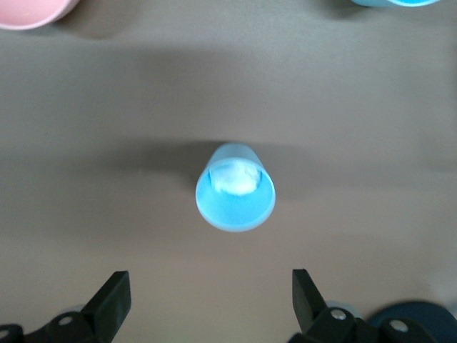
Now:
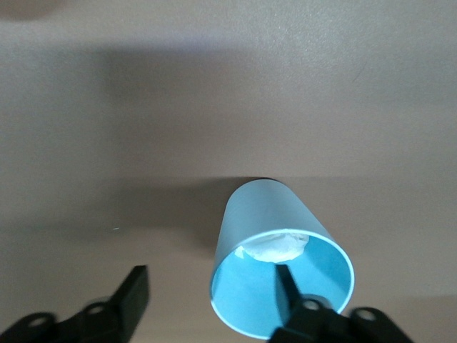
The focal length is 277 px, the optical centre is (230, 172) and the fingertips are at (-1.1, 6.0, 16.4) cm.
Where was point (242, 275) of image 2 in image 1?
[218, 200]
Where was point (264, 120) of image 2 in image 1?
[244, 100]
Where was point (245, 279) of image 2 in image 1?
[220, 202]
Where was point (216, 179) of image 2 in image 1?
[208, 141]
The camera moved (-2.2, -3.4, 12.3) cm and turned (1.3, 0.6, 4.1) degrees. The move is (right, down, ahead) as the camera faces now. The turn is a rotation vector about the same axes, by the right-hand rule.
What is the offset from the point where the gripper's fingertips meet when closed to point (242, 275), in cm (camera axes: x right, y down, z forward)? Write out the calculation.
In image 1: (218, 200)
Lens distortion: small
Without the rotation = (218, 200) rotated by (-1.3, -0.6, -4.1) degrees = (217, 207)
Shift in y = 207 - 275 = -68 px
Pixels from centre = 207 - 172 = 35 px
Depth = (focal length * move down - pixels from centre * move ahead) / shift = (277 * (-3.4) - 35 * 12.3) / (-68) = (-941.8 - 430.5) / (-68) = -1372.3 / (-68) = 20.2 cm
Right of the camera = (x - centre x) * depth / focal length = (242 - 230) * 20.2 / 277 = 0.9 cm
Down from the camera = (y - centre y) * depth / focal length = (275 - 172) * 20.2 / 277 = 7.5 cm
Offset = (right, down, depth) - fingertips = (0.9, 7.5, 20.2) - (-1.1, 6.0, 16.4) = (2.0, 1.5, 3.8) cm
Would the fingertips close on that exact spot? no
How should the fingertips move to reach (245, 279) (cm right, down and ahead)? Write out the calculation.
In image 1: (220, 202)
Lens distortion: small
Without the rotation = (220, 202) rotated by (-1.3, -0.6, -4.1) degrees = (219, 209)
Shift in y = 209 - 279 = -70 px
Pixels from centre = 209 - 172 = 37 px
Depth = (focal length * move down - pixels from centre * move ahead) / shift = (277 * (-3.4) - 37 * 12.3) / (-70) = (-941.8 - 455.1) / (-70) = -1396.9 / (-70) = 20.0 cm
Right of the camera = (x - centre x) * depth / focal length = (245 - 230) * 20.0 / 277 = 1.1 cm
Down from the camera = (y - centre y) * depth / focal length = (279 - 172) * 20.0 / 277 = 7.7 cm
Offset = (right, down, depth) - fingertips = (1.1, 7.7, 20.0) - (-1.1, 6.0, 16.4) = (2.2, 1.7, 3.6) cm
Would the fingertips close on that exact spot? no
